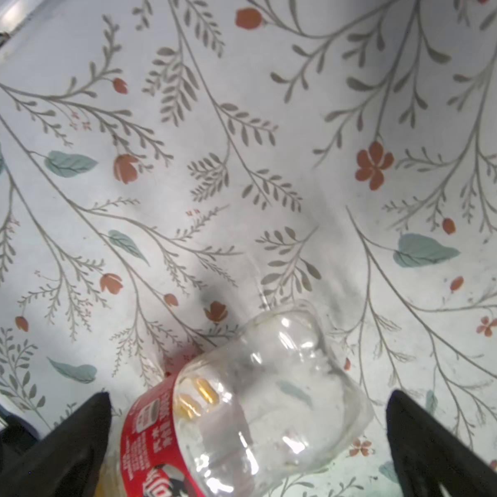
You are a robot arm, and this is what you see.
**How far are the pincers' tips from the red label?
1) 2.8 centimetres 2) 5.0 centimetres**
2

